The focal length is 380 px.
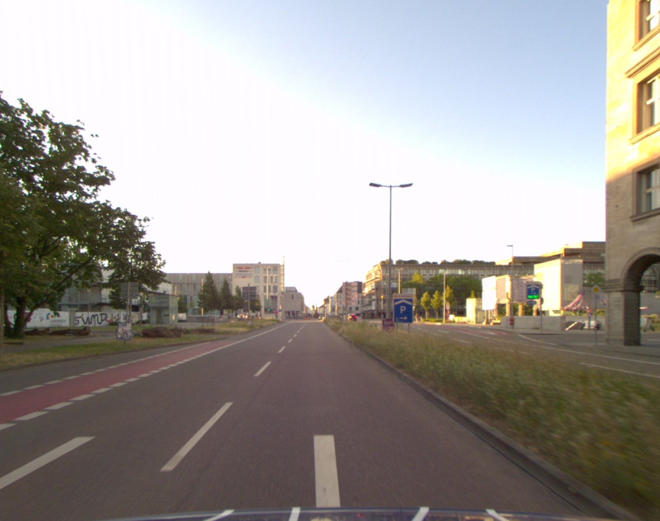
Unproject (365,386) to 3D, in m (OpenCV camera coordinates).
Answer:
(0.78, 2.89, 8.42)

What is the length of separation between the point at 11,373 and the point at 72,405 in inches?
260

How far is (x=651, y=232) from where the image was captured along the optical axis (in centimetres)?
1956

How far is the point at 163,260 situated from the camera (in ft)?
76.8

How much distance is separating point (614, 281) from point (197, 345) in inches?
898

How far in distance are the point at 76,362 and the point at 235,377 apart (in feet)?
27.7

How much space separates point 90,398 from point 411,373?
23.1 ft

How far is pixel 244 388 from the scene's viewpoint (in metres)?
8.29

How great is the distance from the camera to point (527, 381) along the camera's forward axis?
19.4 ft

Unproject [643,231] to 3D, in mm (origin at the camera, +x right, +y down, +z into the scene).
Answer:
(14771, -1153, 20027)

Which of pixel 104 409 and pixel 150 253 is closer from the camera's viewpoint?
pixel 104 409

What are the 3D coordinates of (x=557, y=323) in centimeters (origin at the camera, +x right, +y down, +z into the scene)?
(2200, 645, 3880)

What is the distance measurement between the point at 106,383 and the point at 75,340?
1693 centimetres

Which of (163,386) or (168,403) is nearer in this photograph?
(168,403)

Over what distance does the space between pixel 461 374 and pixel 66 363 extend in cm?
1402

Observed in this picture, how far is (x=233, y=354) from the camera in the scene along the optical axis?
51.5 ft

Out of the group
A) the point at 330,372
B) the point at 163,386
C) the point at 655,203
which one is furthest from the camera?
the point at 655,203

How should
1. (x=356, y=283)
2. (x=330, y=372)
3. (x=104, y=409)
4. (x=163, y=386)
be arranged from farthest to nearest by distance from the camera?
(x=356, y=283) → (x=330, y=372) → (x=163, y=386) → (x=104, y=409)

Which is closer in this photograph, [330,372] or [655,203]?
[330,372]

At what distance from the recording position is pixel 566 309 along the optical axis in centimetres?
7965

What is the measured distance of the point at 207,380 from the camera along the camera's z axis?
9378 millimetres

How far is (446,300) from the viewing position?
215 feet

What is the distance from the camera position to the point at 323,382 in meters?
8.95
